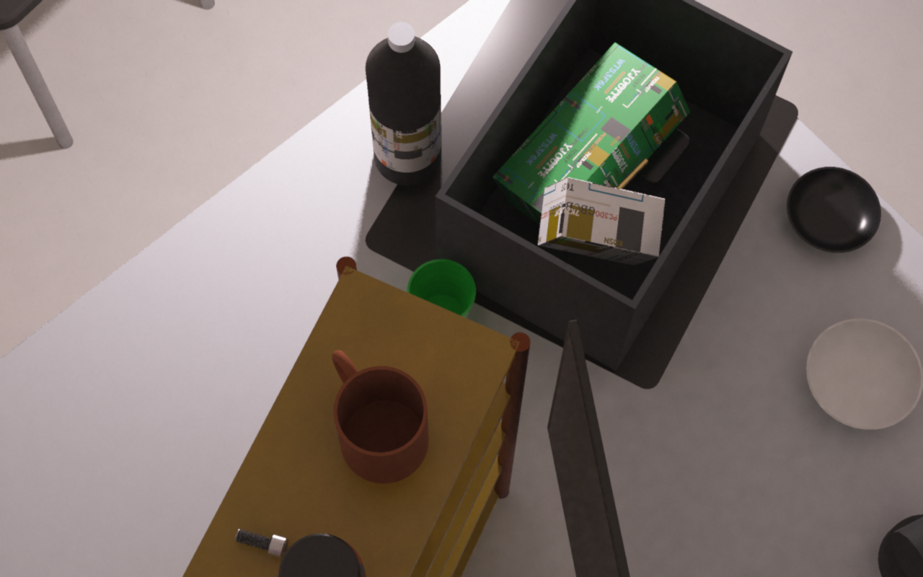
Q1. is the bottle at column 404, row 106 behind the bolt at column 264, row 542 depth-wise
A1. Yes

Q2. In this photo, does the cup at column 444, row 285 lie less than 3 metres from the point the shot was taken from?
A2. Yes

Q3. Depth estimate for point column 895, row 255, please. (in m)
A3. 2.07 metres

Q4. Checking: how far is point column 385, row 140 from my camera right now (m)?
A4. 1.99 metres

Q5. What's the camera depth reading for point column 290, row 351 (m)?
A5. 2.02 metres

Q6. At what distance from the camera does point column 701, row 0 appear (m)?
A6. 3.10 metres

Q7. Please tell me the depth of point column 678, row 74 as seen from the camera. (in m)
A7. 2.10 metres

